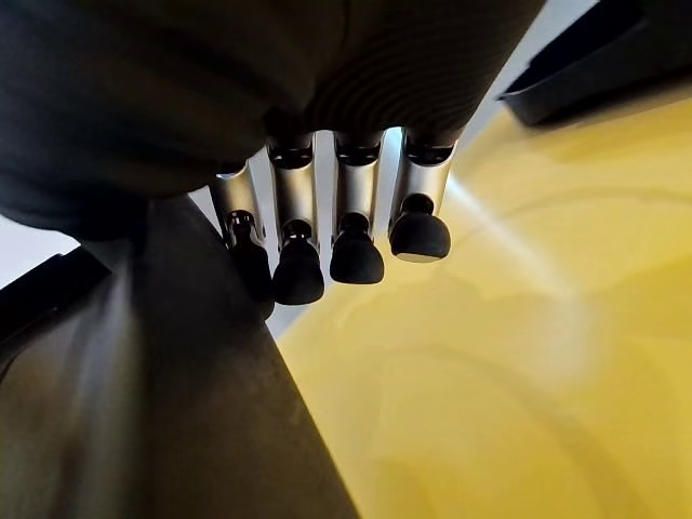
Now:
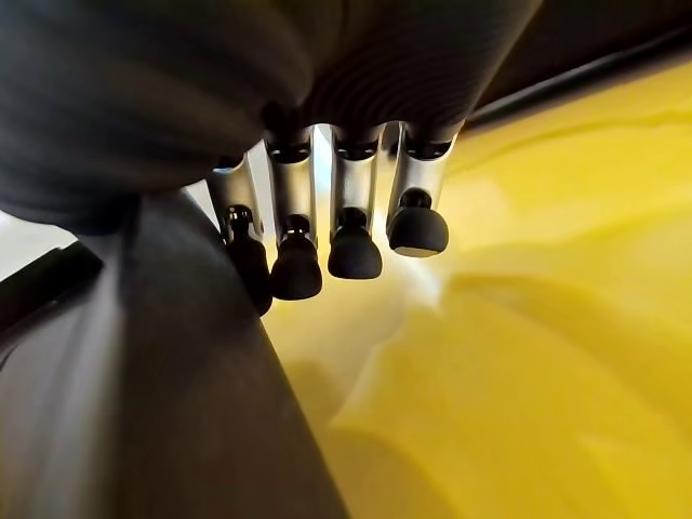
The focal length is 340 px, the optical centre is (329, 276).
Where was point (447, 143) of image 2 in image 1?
on the gripper
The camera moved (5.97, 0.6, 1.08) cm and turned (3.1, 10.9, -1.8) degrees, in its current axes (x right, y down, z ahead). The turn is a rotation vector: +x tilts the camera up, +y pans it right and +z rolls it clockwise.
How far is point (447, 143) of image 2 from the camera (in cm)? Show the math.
Same point in image 1: it moves with the camera, so can't triangulate
Depth ≈ 8.7 cm
